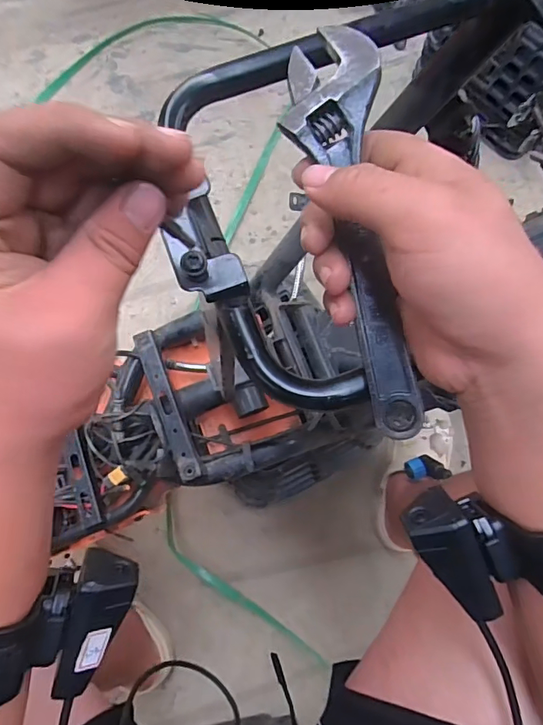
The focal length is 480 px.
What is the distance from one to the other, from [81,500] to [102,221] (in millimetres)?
460

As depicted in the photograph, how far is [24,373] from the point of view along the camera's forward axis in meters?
0.169

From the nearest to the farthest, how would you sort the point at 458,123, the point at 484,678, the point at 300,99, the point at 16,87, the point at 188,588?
the point at 300,99, the point at 484,678, the point at 458,123, the point at 188,588, the point at 16,87

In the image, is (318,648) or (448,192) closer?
(448,192)

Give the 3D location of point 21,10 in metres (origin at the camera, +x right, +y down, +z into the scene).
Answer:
(-0.565, -0.793, 1.075)

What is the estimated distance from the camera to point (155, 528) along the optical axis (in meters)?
0.797

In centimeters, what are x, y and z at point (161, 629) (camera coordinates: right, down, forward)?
(-17.3, 42.1, 75.2)

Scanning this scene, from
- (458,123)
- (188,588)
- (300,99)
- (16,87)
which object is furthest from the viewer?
(16,87)

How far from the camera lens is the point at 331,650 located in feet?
2.515

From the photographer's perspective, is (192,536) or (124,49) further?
(124,49)

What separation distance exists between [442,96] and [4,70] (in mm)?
1086

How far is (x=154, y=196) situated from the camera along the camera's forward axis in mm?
182

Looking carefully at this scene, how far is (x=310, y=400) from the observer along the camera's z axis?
24.0 cm

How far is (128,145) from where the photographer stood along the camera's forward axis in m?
0.156

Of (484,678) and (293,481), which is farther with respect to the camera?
(293,481)

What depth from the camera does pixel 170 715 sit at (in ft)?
2.347

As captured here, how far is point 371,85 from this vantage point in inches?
8.95

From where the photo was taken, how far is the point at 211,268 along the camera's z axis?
0.242 meters

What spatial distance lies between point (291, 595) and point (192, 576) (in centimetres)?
16.9

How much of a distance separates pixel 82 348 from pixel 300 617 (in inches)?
29.80

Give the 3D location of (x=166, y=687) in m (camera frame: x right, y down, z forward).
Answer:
(-0.163, 0.505, 0.741)

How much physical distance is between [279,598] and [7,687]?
651 mm

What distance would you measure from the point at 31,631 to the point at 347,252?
0.758ft
